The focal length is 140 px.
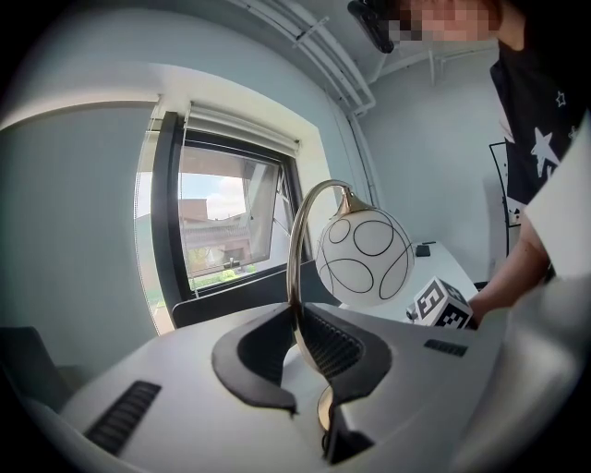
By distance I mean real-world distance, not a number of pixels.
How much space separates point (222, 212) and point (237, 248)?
25.6 centimetres

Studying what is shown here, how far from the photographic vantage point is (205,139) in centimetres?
52.7

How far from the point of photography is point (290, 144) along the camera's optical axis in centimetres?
82.6

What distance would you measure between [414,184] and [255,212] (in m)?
1.89

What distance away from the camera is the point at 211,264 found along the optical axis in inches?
26.89

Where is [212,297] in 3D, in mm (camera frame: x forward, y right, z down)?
(236, -162, 121)

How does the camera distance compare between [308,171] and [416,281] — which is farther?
[308,171]

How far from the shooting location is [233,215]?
74.6 cm

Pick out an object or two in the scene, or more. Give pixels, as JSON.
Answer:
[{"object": "shade", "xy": [363, 257]}]

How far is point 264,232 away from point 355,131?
1757 mm

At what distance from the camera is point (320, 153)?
77.1 centimetres

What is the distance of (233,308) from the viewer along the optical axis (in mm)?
257

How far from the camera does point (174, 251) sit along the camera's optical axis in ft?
1.36

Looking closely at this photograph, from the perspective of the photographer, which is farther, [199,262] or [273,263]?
[273,263]

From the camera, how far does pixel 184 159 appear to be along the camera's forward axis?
51.4 cm

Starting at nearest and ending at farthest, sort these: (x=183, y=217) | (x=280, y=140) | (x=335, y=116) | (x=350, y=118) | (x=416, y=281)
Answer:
(x=183, y=217) → (x=416, y=281) → (x=280, y=140) → (x=335, y=116) → (x=350, y=118)

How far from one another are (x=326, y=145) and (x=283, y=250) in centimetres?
80.5

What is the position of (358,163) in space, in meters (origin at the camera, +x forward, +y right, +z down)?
(1.356, 0.691, -0.796)
